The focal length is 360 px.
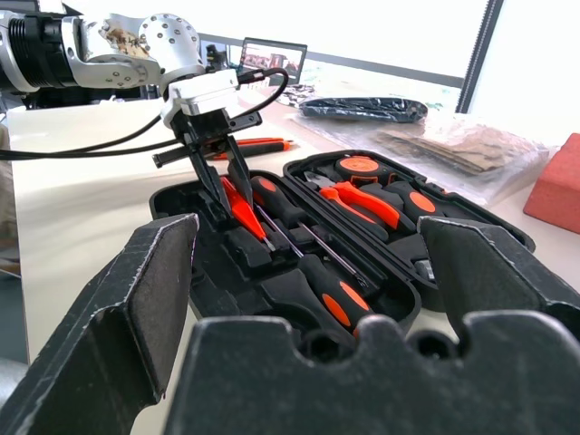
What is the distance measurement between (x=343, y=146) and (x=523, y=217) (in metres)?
0.259

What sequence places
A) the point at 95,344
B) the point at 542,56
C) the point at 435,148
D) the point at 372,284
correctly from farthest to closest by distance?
the point at 542,56
the point at 435,148
the point at 372,284
the point at 95,344

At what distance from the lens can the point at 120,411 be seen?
6.2 centimetres

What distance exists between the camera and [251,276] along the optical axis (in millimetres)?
283

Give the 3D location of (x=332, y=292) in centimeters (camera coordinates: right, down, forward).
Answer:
(3.2, 5.6, 25.8)

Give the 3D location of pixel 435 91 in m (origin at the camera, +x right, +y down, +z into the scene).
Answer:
(0.429, -0.354, 1.039)

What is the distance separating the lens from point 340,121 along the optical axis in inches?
26.64

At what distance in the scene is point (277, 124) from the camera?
64.7 cm

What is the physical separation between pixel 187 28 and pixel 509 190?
0.436 m

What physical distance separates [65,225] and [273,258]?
0.692 feet

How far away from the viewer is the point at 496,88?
35.93 inches

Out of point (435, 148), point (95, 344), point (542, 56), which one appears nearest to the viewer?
point (95, 344)

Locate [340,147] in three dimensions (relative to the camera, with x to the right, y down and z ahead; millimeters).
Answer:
(82, -104, 559)

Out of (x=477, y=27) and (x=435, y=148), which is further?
(x=477, y=27)

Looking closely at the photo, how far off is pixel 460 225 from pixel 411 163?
0.469 meters

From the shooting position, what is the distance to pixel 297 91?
85.3 cm

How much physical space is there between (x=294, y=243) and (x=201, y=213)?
10.7 centimetres

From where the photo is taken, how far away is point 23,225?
0.342 metres

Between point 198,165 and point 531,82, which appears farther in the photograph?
point 531,82

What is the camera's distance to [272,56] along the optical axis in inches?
44.57

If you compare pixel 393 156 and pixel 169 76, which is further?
pixel 393 156

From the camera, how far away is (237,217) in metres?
0.329

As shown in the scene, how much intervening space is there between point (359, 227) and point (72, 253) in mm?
252
